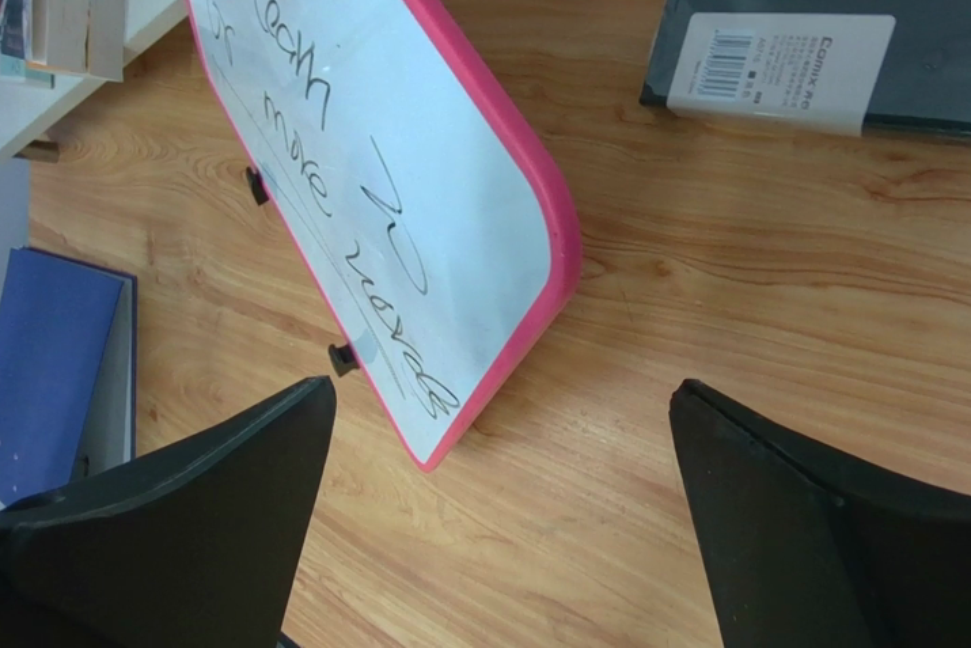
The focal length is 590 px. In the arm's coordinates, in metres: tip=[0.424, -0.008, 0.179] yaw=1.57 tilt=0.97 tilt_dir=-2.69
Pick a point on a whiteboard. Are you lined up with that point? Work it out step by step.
Whiteboard: pixel (402, 162)
Where the gripper would land if it went straight down: (685, 340)
Error right in the image ≈ -0.050 m
Error up in the image ≈ 0.067 m
Image right, in the arm's axes = (cos(yaw), sin(yaw)) = (cos(1.57), sin(1.57)) = (0.001, 1.000)
Image up, in the arm's axes = (-sin(yaw), cos(yaw)) = (-1.000, 0.001)
Move = error right × image right + error up × image up = -0.050 × (0.001, 1.000) + 0.067 × (-1.000, 0.001) = (-0.067, -0.050) m
Goal = tip + move = (0.424, -0.008) + (-0.067, -0.050) = (0.357, -0.058) m
Distance to move = √((-0.067)² + (-0.050)²) = 0.084 m
Lined up (within 0.02 m)? 0.084 ≥ 0.02, so no
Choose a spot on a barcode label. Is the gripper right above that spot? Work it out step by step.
Barcode label: pixel (724, 67)
Where the gripper would land if it went straight down: (685, 340)
Error right in the image ≈ 0.023 m
Error up in the image ≈ 0.122 m
Image right, in the arm's axes = (cos(yaw), sin(yaw)) = (cos(1.57), sin(1.57)) = (0.001, 1.000)
Image up, in the arm's axes = (-sin(yaw), cos(yaw)) = (-1.000, 0.001)
Move = error right × image right + error up × image up = 0.023 × (0.001, 1.000) + 0.122 × (-1.000, 0.001) = (-0.122, 0.023) m
Goal = tip + move = (0.424, -0.008) + (-0.122, 0.023) = (0.302, 0.015) m
Distance to move = √((-0.122)² + 0.023²) = 0.124 m
Lined up (within 0.02 m)? 0.124 ≥ 0.02, so no
